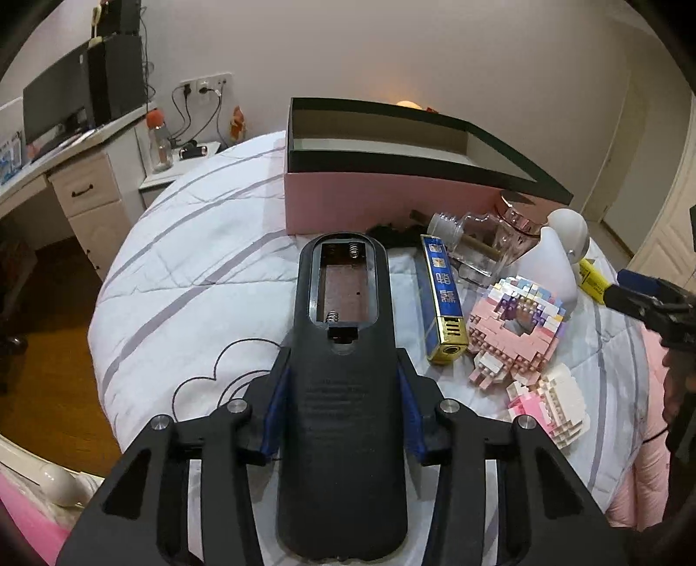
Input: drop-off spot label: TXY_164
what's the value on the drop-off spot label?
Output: the drop-off spot label is TXY_164.
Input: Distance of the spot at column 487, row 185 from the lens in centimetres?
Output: 16.9
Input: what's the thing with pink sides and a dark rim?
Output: it's an open box.
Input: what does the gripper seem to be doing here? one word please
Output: grasping
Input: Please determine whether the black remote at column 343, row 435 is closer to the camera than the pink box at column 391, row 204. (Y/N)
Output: Y.
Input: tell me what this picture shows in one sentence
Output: a gripper has its jaws around a black remote with an open battery compartment, on a white striped quilted cover with an open box and some small items, and a desk in the background.
